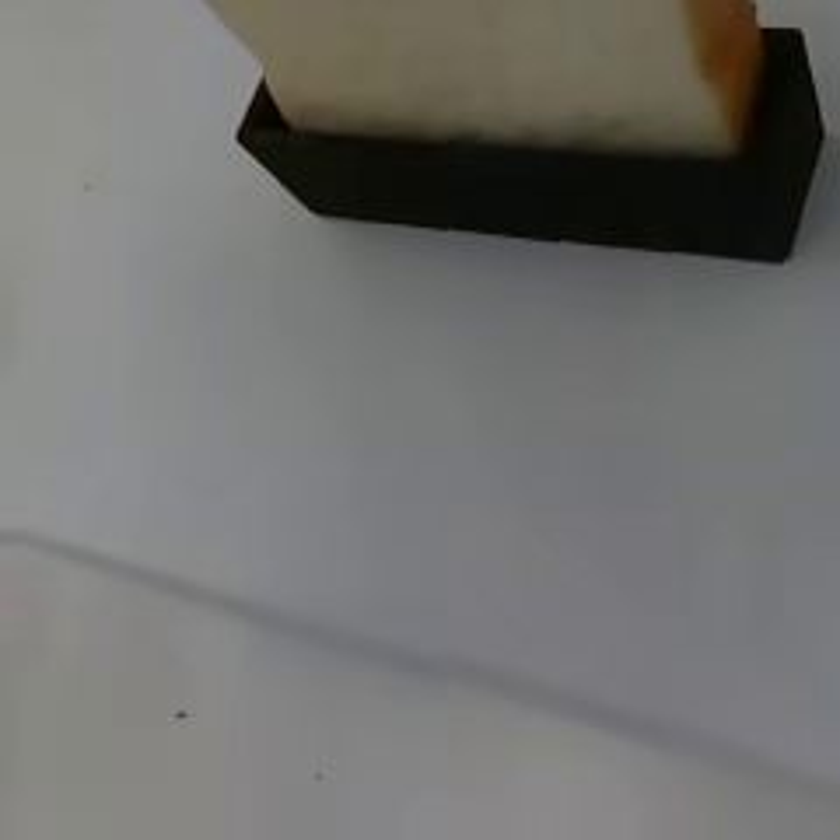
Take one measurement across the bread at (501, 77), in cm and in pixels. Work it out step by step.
Actual size ~ 15.9 cm
Edges: (267, 77), (757, 77)
Apparent size = 757 - 267 = 490 px
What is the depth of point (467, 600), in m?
0.335
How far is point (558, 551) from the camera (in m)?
0.331
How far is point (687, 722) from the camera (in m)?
0.300
